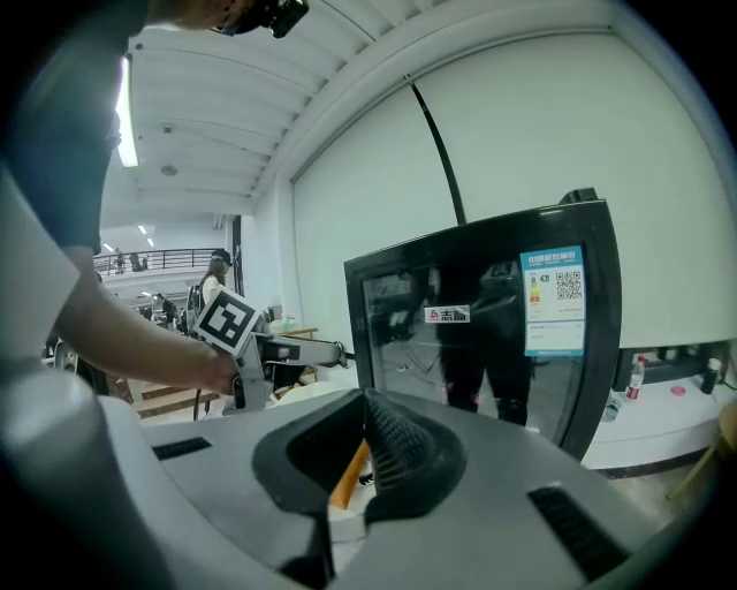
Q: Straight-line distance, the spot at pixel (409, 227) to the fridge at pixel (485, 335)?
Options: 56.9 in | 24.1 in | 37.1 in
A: 37.1 in
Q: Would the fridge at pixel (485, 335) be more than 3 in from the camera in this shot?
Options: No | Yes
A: Yes
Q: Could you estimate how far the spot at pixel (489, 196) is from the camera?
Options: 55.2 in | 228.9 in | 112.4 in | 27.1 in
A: 27.1 in
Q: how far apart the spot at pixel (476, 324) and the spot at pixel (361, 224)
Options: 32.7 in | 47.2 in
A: 47.2 in
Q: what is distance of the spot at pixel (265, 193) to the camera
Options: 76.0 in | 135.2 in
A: 76.0 in
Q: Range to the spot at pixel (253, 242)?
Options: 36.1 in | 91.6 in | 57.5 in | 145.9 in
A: 91.6 in
